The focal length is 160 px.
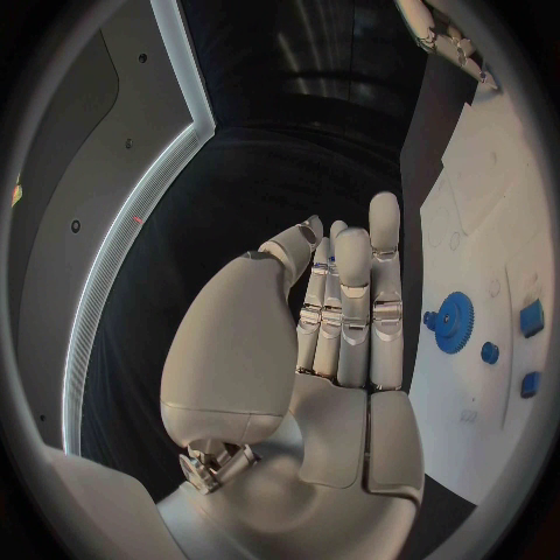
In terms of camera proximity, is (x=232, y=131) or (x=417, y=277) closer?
(x=417, y=277)

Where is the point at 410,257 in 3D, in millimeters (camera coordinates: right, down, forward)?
(295, -44, 297)

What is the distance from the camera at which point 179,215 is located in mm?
922

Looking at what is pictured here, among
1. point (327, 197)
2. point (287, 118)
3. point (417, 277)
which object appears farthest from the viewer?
point (287, 118)

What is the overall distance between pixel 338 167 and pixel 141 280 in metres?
1.346

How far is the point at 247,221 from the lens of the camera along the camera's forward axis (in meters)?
0.781

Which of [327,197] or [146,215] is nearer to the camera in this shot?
[327,197]

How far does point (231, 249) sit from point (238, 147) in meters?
0.750

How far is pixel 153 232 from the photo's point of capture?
36.32 inches

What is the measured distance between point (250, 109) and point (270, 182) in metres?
0.701

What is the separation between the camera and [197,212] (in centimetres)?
88.6

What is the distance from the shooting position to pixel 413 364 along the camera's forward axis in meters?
0.195

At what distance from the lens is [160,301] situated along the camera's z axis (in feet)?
2.413

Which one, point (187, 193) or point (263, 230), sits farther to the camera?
point (187, 193)

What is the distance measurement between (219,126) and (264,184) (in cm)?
96.9

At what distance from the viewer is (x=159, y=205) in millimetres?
1019

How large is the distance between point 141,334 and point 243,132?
55.12 inches

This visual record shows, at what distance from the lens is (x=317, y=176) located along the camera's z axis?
0.797 meters

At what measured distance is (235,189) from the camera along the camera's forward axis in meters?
0.878

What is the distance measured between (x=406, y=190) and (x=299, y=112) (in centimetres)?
94.8

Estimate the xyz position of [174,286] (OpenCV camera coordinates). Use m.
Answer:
(-0.585, 0.023, 0.750)

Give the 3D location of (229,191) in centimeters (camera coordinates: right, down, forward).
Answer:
(-32.2, -43.4, 88.1)

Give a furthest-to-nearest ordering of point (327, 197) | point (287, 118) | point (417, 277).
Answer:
point (287, 118) > point (327, 197) > point (417, 277)
